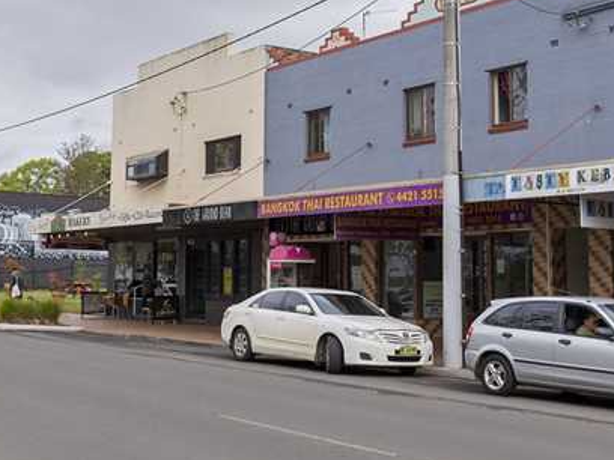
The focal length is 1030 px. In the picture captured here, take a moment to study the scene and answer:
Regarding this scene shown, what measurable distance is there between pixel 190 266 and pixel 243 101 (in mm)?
6669

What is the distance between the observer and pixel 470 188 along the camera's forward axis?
1901 centimetres

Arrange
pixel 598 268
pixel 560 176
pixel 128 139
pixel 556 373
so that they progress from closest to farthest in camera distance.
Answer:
1. pixel 556 373
2. pixel 560 176
3. pixel 598 268
4. pixel 128 139

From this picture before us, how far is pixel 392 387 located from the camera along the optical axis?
15791 millimetres

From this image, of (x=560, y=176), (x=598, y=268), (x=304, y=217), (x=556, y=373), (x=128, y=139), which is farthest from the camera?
(x=128, y=139)

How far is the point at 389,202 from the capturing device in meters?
20.7

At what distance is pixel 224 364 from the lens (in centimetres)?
1898

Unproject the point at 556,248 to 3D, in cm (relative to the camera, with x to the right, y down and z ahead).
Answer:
(503, 36, 2155)

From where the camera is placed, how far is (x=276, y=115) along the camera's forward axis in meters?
27.8

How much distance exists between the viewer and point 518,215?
2214cm

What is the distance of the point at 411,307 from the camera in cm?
2483

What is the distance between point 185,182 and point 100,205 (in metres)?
29.1

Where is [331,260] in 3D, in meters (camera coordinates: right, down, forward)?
(0.63, 0.79, 27.18)

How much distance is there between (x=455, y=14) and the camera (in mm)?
18416

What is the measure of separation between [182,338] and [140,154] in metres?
9.73

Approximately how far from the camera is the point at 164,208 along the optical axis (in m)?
29.1

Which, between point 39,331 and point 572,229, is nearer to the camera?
point 572,229

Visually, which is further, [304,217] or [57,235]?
[57,235]

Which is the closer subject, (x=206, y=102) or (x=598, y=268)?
(x=598, y=268)

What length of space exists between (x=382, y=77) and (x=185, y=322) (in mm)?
11715

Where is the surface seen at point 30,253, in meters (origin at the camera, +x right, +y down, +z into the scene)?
(-15.93, 1.38, 58.79)

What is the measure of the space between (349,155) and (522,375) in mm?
11176

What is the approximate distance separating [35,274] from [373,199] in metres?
41.2
